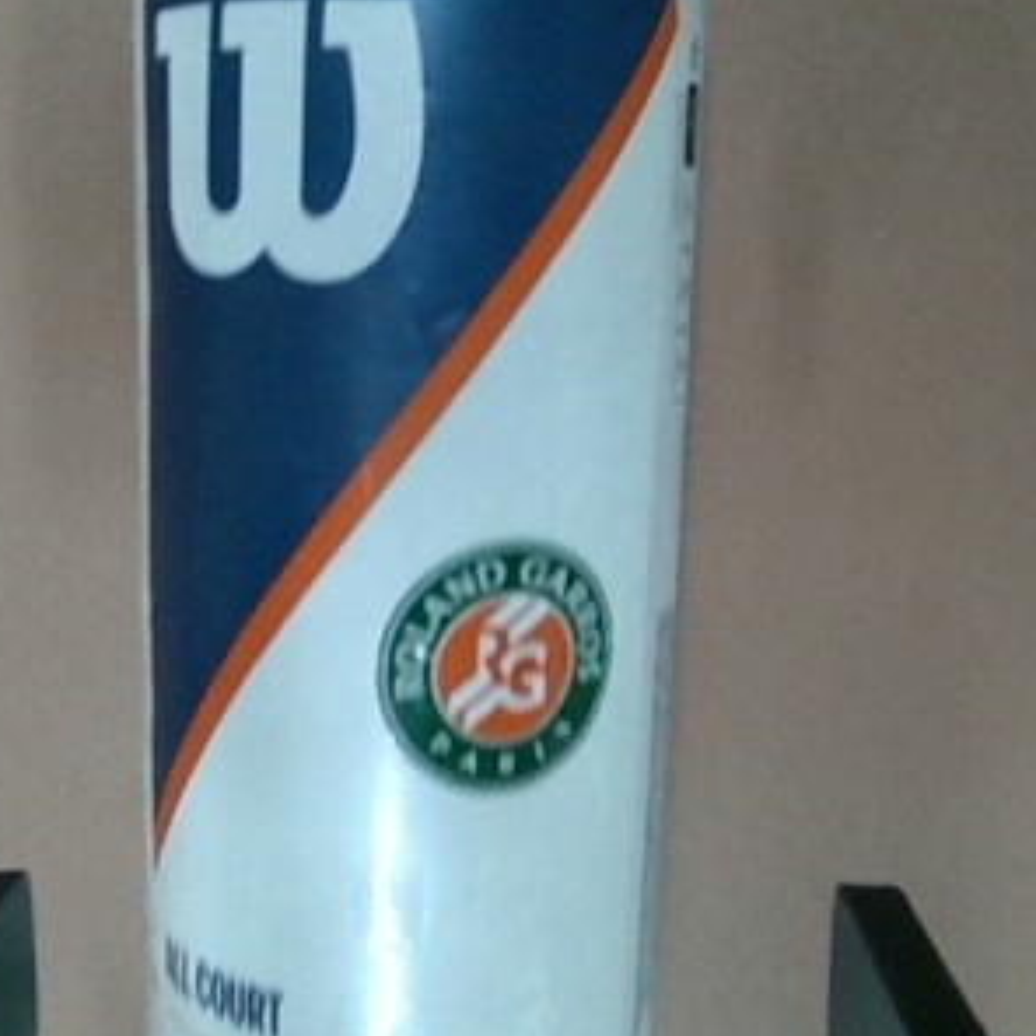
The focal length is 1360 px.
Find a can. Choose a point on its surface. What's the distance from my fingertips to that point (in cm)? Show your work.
Where the fingertips would meet: at (433, 962), depth ≈ 16.4 cm
Can: at (425, 474), depth ≈ 15.2 cm
Ahead = object depth - fingertip depth = 15.2 - 16.4 = -1.2 cm
Right of the fingertips ≈ 0.0 cm
Down from the fingertips ≈ -5.9 cm
Distance = √(ahead² + right² + down²) = √((-1.2)² + 0.0² + (-5.9)²) = 6.0 cm
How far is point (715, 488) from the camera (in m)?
0.228
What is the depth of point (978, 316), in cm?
22.3
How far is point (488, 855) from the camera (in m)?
0.162
